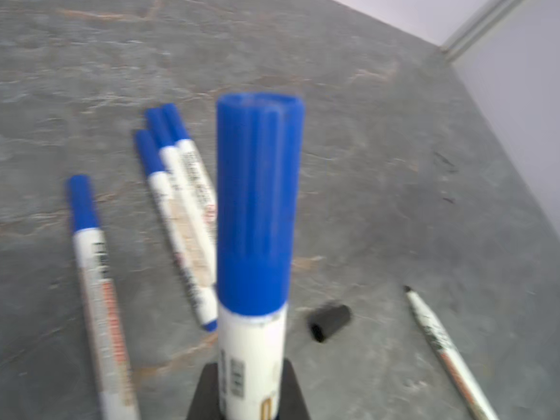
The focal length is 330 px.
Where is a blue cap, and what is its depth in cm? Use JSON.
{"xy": [260, 119], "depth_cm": 4.6}
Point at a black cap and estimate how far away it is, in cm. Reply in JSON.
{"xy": [327, 319], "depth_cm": 23.1}
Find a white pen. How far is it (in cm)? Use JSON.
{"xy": [462, 377], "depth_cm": 26.7}
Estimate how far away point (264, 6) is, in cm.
41.9
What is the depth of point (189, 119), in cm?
27.3
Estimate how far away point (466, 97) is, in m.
0.607
